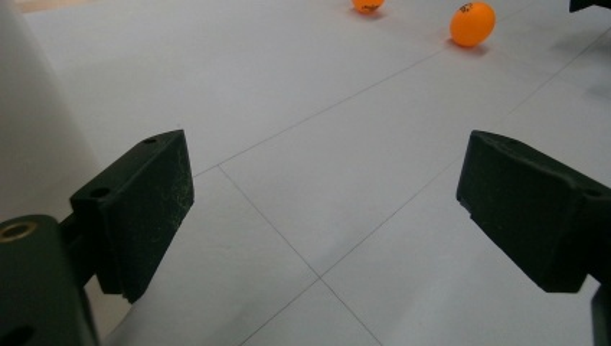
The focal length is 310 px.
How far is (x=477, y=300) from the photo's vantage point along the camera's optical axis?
14.4 centimetres

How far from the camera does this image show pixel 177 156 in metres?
0.09

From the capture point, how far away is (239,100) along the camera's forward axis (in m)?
0.24

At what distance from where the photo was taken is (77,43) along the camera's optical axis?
0.920ft

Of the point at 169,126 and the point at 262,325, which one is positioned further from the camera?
the point at 169,126

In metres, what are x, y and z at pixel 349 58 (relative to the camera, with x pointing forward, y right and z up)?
(0.291, 0.041, 0.107)

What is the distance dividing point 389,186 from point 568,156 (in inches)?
5.45

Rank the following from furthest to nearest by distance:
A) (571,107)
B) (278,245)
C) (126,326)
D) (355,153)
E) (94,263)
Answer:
(571,107), (355,153), (278,245), (126,326), (94,263)

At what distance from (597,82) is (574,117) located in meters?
0.08

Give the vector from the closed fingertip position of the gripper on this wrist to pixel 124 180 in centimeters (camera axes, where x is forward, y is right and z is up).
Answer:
(-4.0, -4.4, -0.6)

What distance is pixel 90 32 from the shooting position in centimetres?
29.6

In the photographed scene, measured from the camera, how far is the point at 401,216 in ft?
0.57

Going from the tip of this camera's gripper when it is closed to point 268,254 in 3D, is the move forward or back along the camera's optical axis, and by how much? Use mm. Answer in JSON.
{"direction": "forward", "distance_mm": 45}

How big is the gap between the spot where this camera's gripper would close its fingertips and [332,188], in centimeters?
7.8

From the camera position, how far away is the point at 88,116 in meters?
0.21

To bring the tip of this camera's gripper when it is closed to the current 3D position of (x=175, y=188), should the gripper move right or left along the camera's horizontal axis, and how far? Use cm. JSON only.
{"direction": "left", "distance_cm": 4.1}

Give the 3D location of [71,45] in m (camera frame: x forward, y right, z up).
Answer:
(0.277, -0.209, 0.114)

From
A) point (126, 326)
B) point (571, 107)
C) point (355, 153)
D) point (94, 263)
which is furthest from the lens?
point (571, 107)

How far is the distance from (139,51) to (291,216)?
0.22 m

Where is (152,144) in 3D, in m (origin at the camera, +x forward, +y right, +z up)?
(0.084, -0.042, 0.008)

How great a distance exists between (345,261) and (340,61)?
19.7 centimetres

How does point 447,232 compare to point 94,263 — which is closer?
point 94,263

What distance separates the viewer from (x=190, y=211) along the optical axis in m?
0.17

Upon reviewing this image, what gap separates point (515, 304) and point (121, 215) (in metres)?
0.17

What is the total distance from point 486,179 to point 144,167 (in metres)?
0.09

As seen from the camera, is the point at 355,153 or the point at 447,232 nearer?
the point at 447,232

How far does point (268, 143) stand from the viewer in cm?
20.6
